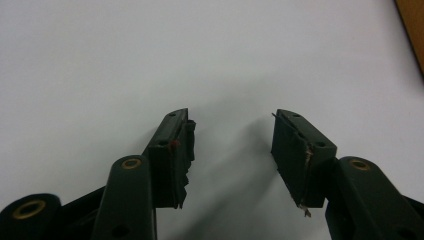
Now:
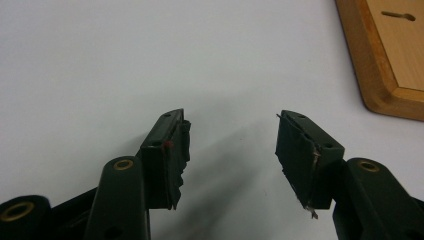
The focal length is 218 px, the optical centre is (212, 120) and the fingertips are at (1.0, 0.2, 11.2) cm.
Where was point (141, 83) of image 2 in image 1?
[155, 74]
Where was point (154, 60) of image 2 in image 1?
[168, 49]
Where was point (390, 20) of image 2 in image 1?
out of view
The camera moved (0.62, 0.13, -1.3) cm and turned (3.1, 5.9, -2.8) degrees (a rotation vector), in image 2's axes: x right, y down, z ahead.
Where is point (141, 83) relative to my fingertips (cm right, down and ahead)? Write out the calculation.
Same point in image 1: (155, 74)
Lens distortion: small
With the camera's turn undone = (155, 74) rotated by (-3.1, -5.9, 2.8) degrees = (133, 82)
Parallax in x = 133 - 141 = -8 px, too small to triangulate
Depth by eye ≈ 14.3 cm
Right of the camera = (x - centre x) * depth / focal length = (141 - 212) * 14.3 / 218 = -4.7 cm
Down from the camera = (y - centre y) * depth / focal length = (83 - 120) * 14.3 / 218 = -2.4 cm
Offset = (right, down, depth) - fingertips = (-4.7, -2.4, 14.3) - (1.0, 0.2, 11.2) = (-5.7, -2.6, 3.1) cm
Would the fingertips close on that exact spot? no
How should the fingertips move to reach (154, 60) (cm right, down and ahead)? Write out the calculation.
Same point in image 1: (168, 49)
Lens distortion: small
With the camera's turn undone = (168, 49) rotated by (-3.1, -5.9, 2.8) degrees = (148, 58)
Parallax in x = 148 - 154 = -6 px, too small to triangulate
Depth by eye ≈ 15.3 cm
Right of the camera = (x - centre x) * depth / focal length = (154 - 212) * 15.3 / 218 = -4.1 cm
Down from the camera = (y - centre y) * depth / focal length = (60 - 120) * 15.3 / 218 = -4.2 cm
Offset = (right, down, depth) - fingertips = (-4.1, -4.2, 15.3) - (1.0, 0.2, 11.2) = (-5.1, -4.4, 4.1) cm
Would the fingertips close on that exact spot? no
